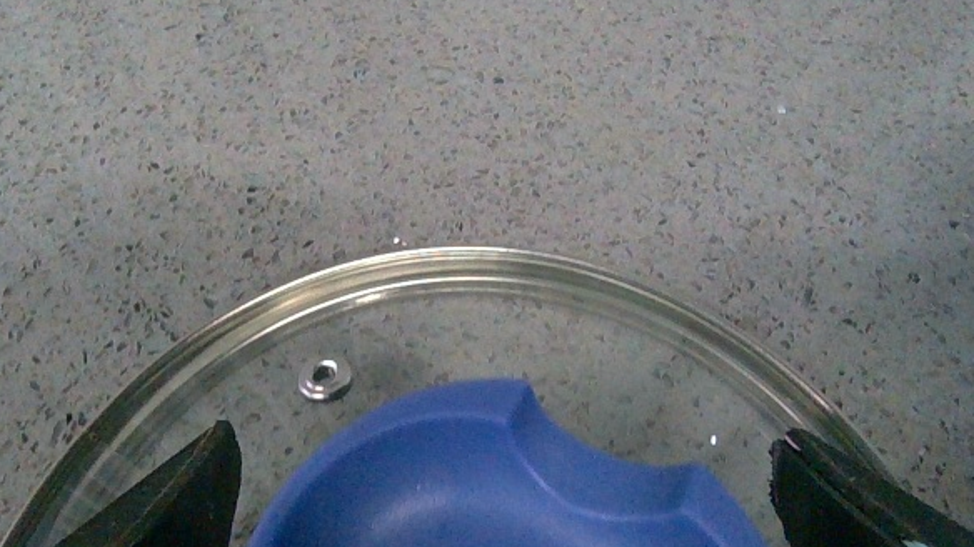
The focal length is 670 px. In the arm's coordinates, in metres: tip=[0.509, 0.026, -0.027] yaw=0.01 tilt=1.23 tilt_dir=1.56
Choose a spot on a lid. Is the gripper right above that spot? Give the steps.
Lid: pixel (634, 371)
Going straight down, the gripper lands at: (496, 450)
Offset right in the image ≈ 0.033 m
Offset up in the image ≈ 0.032 m
Image right, in the arm's axes = (cos(yaw), sin(yaw)) = (cos(0.01), sin(0.01)) = (1.000, 0.010)
Image up, in the arm's axes = (-sin(yaw), cos(yaw)) = (-0.010, 1.000)
Move = offset right × image right + offset up × image up = 0.033 × (1.000, 0.010) + 0.032 × (-0.010, 1.000) = (0.033, 0.032) m
New position = tip + move = (0.509, 0.026) + (0.033, 0.032) = (0.542, 0.058) m
Length of the move = √(0.033² + 0.032²) = 0.046 m
Lined up (within 0.02 m)? 0.046 ≥ 0.02, so no
